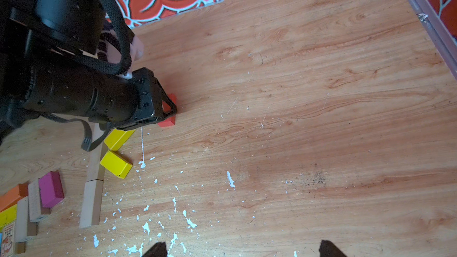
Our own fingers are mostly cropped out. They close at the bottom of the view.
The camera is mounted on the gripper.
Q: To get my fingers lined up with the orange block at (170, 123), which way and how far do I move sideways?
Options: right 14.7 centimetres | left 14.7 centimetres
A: left 14.7 centimetres
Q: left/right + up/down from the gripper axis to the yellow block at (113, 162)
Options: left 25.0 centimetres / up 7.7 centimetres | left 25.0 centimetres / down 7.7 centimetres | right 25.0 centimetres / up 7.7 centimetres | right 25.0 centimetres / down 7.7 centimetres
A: left 25.0 centimetres / down 7.7 centimetres
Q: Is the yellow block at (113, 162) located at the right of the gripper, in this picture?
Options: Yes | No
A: No
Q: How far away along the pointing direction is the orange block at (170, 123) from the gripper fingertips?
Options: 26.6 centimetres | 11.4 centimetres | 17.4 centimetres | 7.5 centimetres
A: 26.6 centimetres
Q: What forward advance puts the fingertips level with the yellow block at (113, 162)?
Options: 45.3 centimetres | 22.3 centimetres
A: 22.3 centimetres
